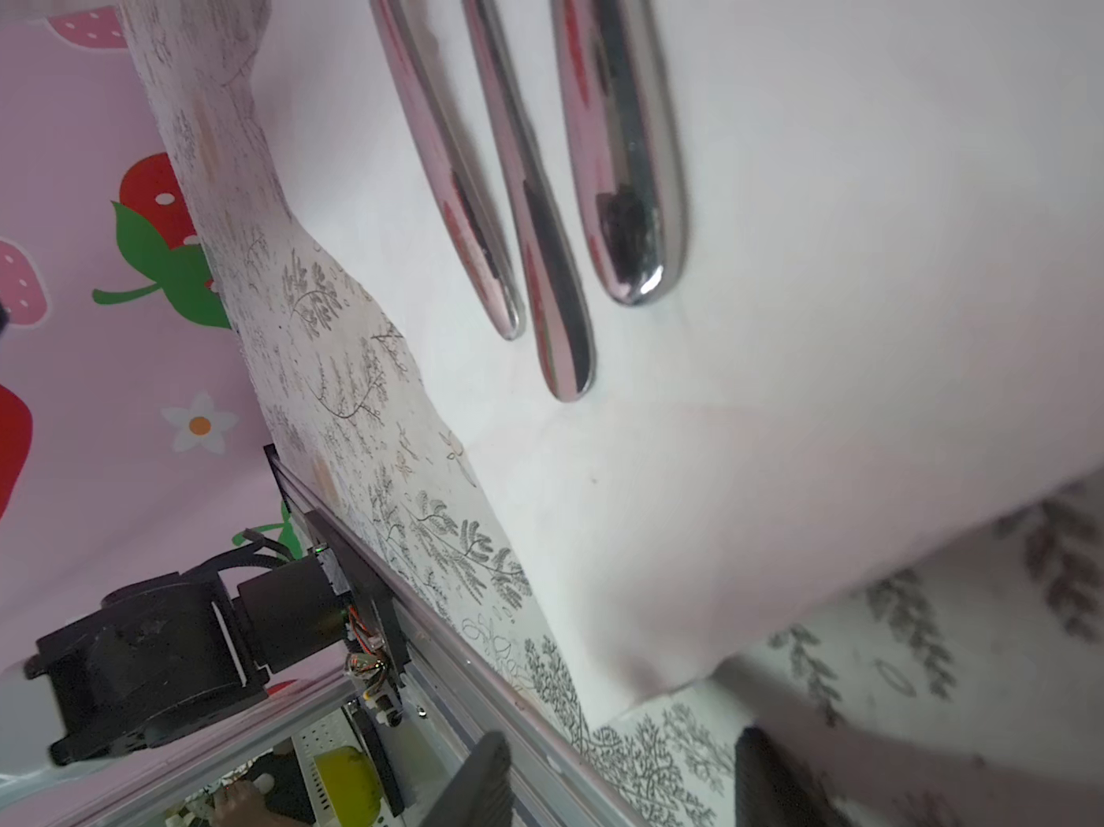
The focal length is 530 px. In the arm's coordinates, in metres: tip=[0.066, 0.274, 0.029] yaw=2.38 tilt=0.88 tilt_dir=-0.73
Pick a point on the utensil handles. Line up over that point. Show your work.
Utensil handles: at (556, 249)
Spot straight below the gripper: (692, 701)
Gap right in the picture ≈ -0.032 m
Gap up in the picture ≈ 0.076 m
Picture right, in the arm's axes = (cos(yaw), sin(yaw)) = (cos(2.38), sin(2.38)) = (-0.724, 0.690)
Picture up, in the arm's axes = (-sin(yaw), cos(yaw)) = (-0.690, -0.724)
Move = gap right × picture right + gap up × picture up = -0.032 × (-0.724, 0.690) + 0.076 × (-0.690, -0.724) = (-0.029, -0.077) m
New position = tip + move = (0.066, 0.274) + (-0.029, -0.077) = (0.037, 0.197) m
Length of the move = √((-0.029)² + (-0.077)²) = 0.082 m
Lined up to begin with (within 0.02 m)? 0.082 ≥ 0.02, so no
